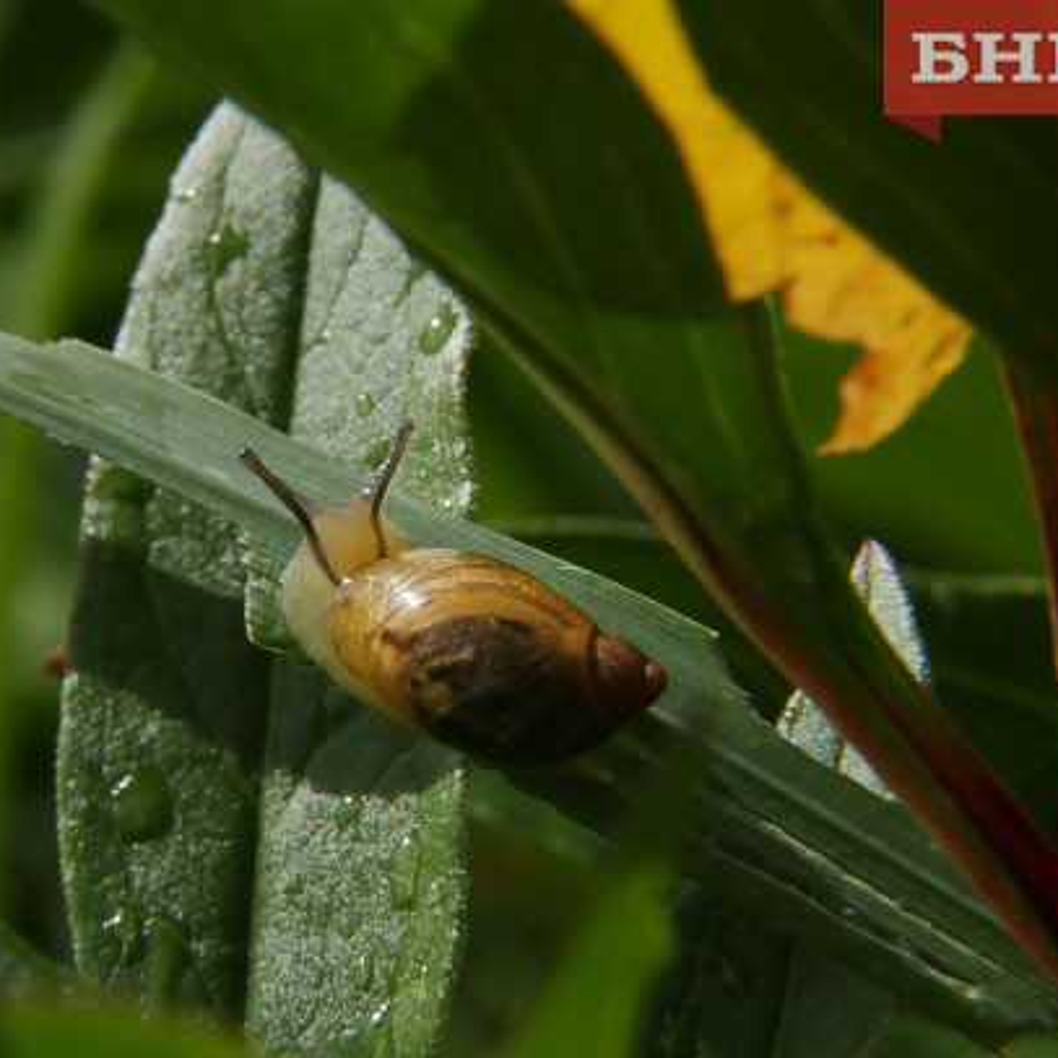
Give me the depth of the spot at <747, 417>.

The range from the camera to the spot at <747, 417> is 10.9 centimetres.

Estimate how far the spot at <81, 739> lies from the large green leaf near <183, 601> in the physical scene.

A string stretched from the large green leaf near <183, 601> to the spot at <81, 739> would measure 0.8 centimetres.

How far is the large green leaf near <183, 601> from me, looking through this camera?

The large green leaf near <183, 601> appears at a camera distance of 13.4 centimetres.

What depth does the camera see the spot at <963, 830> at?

The spot at <963, 830> lies at roughly 11.0 centimetres from the camera.

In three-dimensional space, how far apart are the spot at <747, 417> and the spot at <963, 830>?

The spot at <963, 830> lies at a distance from the spot at <747, 417> of about 1.6 centimetres.

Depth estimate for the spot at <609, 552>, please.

The spot at <609, 552> lies at roughly 13.9 centimetres from the camera.

